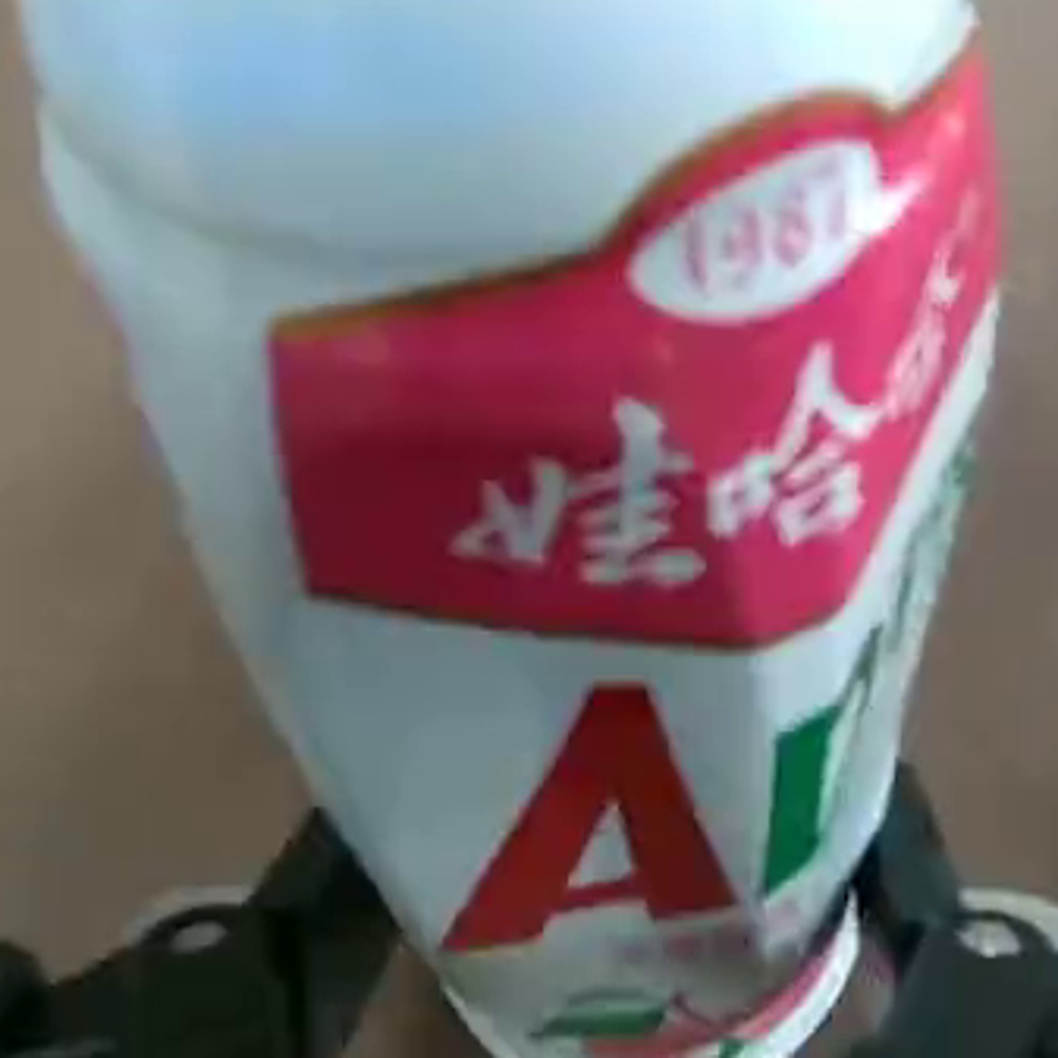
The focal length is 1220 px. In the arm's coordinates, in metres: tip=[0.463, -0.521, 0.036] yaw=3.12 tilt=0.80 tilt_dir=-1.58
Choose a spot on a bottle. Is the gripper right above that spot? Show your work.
Bottle: pixel (500, 36)
Spot straight below the gripper: (653, 911)
Offset right in the image ≈ 0.003 m
Offset up in the image ≈ -0.013 m (measured parallel to the ground, though from here the point appears above the landing spot)
Image right, in the arm's axes = (cos(yaw), sin(yaw)) = (cos(3.12), sin(3.12)) = (-1.000, 0.022)
Image up, in the arm's axes = (-sin(yaw), cos(yaw)) = (-0.022, -1.000)
Move = offset right × image right + offset up × image up = 0.003 × (-1.000, 0.022) + (-0.013) × (-0.022, -1.000) = (-0.003, 0.013) m
Goal = tip + move = (0.463, -0.521) + (-0.003, 0.013) = (0.460, -0.508) m
Length of the move = √((-0.003)² + 0.013²) = 0.013 m
Lined up (within 0.02 m)? 0.013 < 0.02, so yes
